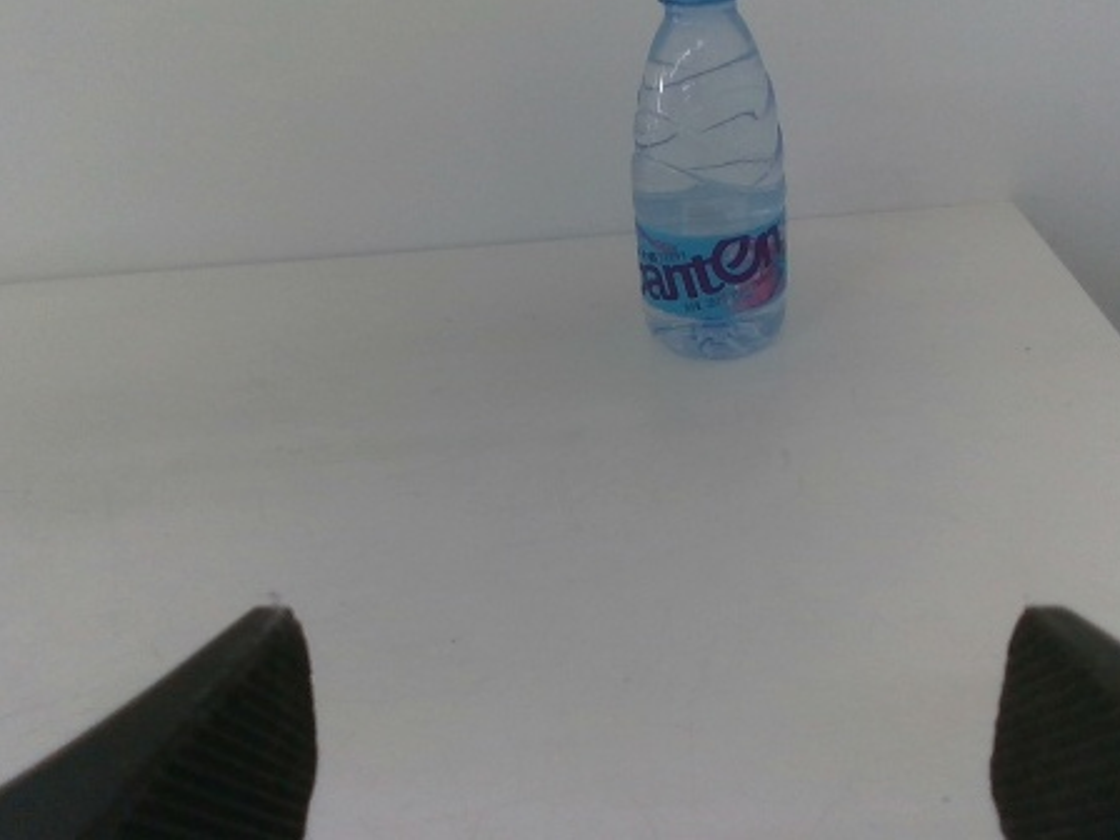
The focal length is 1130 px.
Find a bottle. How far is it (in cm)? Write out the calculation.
Pixel: (708, 138)
Edge pixels: (634, 156), (782, 151)
Apparent span = sqrt((782 - 634)^2 + (156 - 151)^2) = 148 px
Physical span: about 6.0 cm
Depth = focal length * physical span / apparent span = 1130 * 6.0 / 148 = 45.8 cm
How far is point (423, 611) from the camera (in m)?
0.374
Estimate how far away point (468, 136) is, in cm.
60.8
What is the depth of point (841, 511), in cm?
39.9
